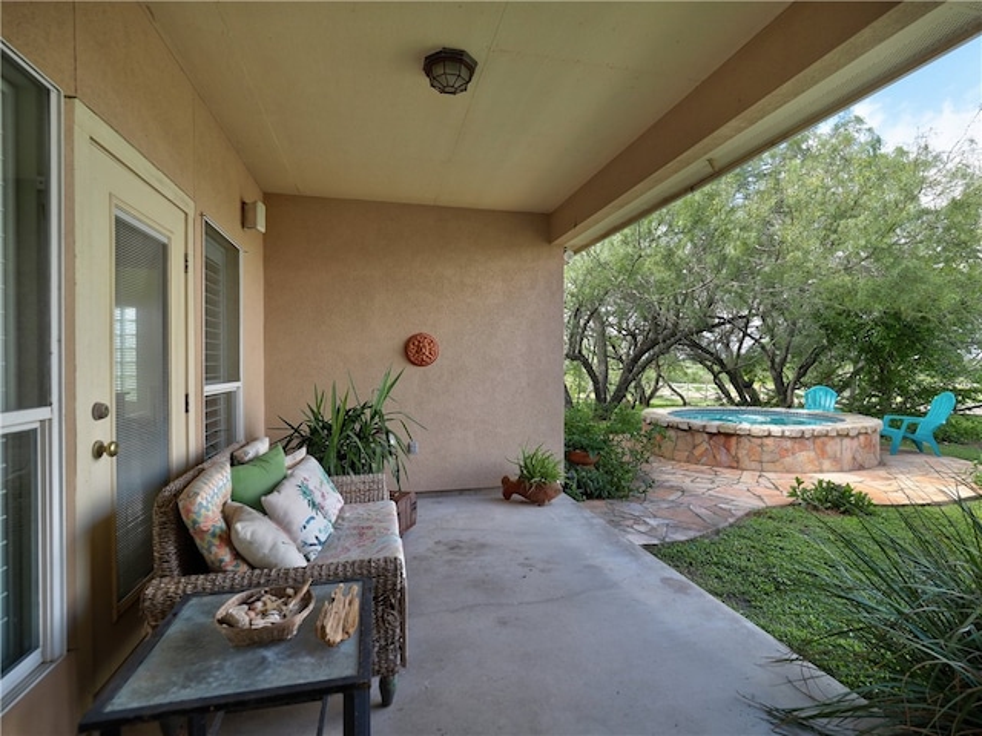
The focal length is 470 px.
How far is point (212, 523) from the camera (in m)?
1.696
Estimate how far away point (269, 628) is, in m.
1.252
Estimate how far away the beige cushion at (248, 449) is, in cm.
250.4
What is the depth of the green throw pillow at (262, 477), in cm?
213.9
